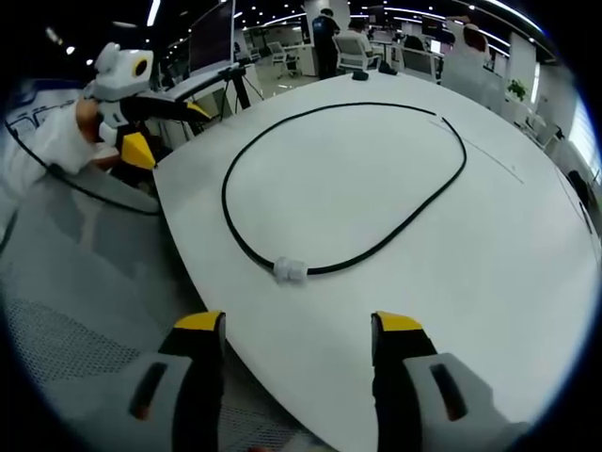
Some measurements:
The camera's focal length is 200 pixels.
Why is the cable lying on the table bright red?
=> The cable lying on the table is black, not red.
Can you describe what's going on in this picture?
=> A wide-angle view looks over a white table where a black cable is laid out in a loop with a small pale fitting on it. Gripper fingers with yellow tips reach in from the bottom edge, and another device with yellow-tipped jaws is at the left. Behind the table is an office with chairs, screens and people.
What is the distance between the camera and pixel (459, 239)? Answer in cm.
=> Around 18.8 centimeters.
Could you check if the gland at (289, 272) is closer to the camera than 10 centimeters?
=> No.
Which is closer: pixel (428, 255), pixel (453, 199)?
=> Pixel (428, 255).
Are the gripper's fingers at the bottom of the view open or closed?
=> The gripper is open, with a clear gap between its two fingers.
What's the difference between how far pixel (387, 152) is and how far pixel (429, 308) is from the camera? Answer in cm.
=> Around 14.3 centimeters.
